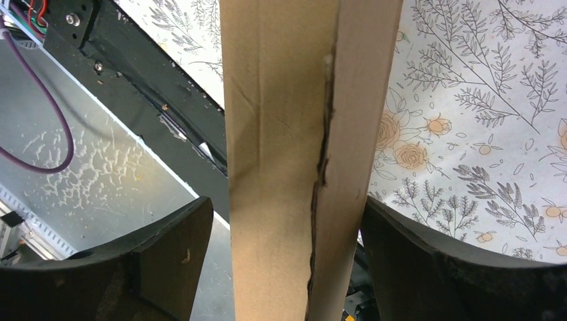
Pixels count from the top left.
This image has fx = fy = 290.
Does moving the floral cloth at (469, 173) to where the brown paper box at (303, 105) is mean moving it farther from the camera or closer to the camera? closer
With the floral cloth at (469, 173) as reference, answer right or left: where is the brown paper box at (303, 105) in the image? left
Starting at the brown paper box at (303, 105) in the picture, would you move down or up to reach the floral cloth at (469, 173)? down
